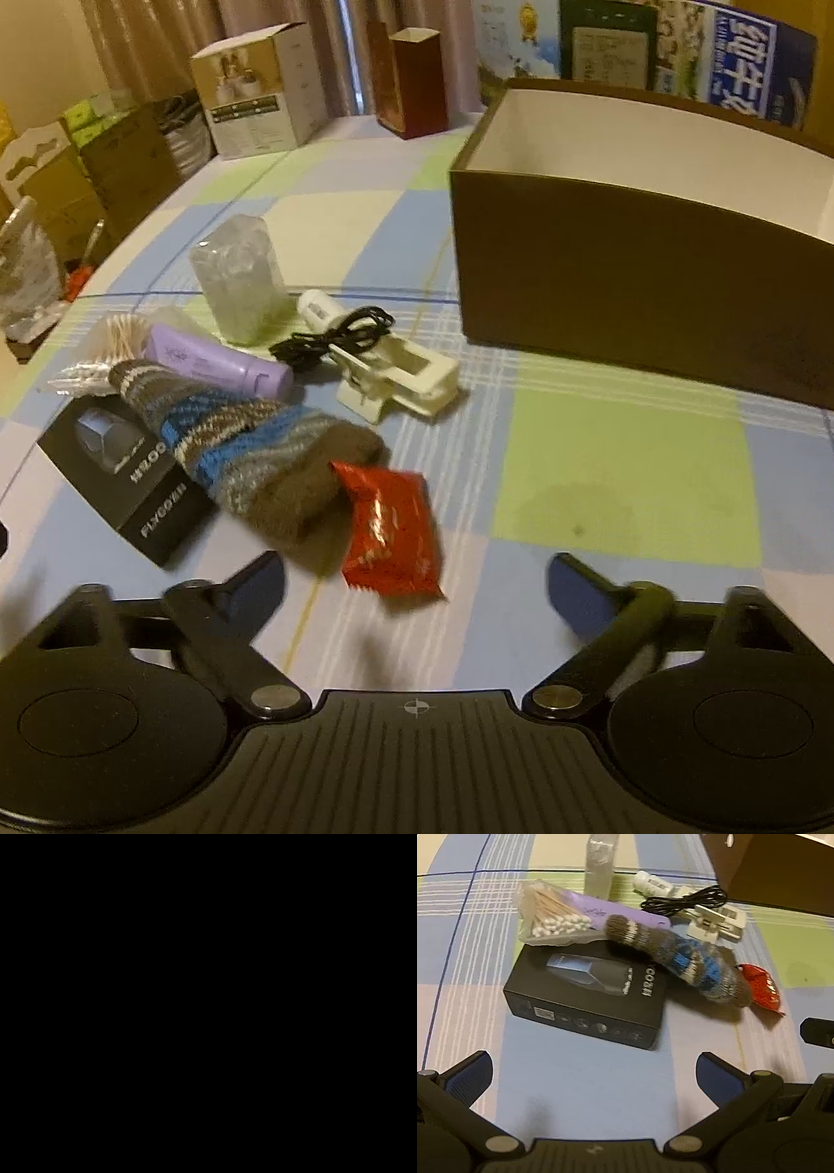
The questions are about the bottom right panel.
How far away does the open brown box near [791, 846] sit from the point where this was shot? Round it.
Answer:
around 30 centimeters
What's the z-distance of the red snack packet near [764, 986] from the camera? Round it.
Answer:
around 28 centimeters
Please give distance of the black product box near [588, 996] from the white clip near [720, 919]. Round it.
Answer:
around 17 centimeters
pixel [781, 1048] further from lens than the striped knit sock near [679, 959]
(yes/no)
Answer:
yes
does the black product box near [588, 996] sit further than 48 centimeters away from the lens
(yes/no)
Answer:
no
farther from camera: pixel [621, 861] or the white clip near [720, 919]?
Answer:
pixel [621, 861]
